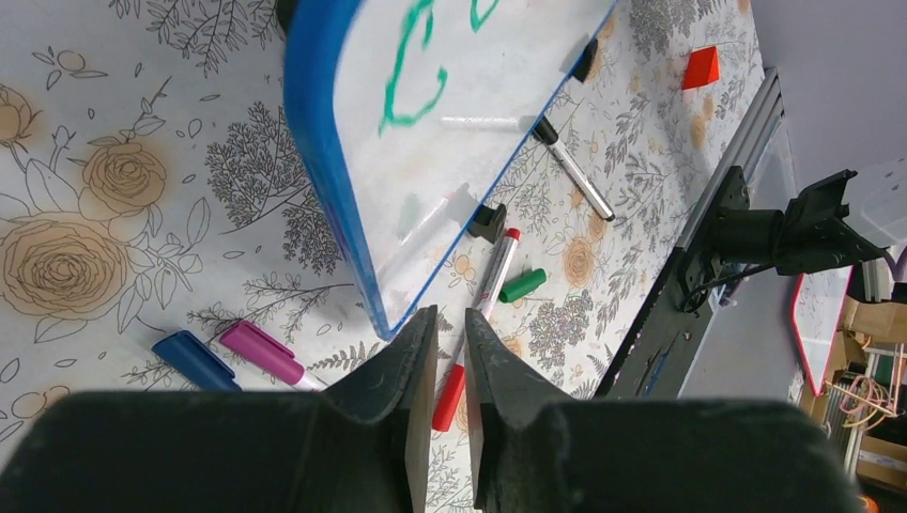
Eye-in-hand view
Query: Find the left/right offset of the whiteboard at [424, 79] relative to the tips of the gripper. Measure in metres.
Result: 0.005m to the left
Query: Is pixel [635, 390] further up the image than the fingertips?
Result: no
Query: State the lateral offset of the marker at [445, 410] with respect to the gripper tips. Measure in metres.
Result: 0.004m to the left
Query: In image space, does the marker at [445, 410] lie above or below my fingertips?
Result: below
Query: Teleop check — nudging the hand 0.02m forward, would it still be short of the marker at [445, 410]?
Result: yes
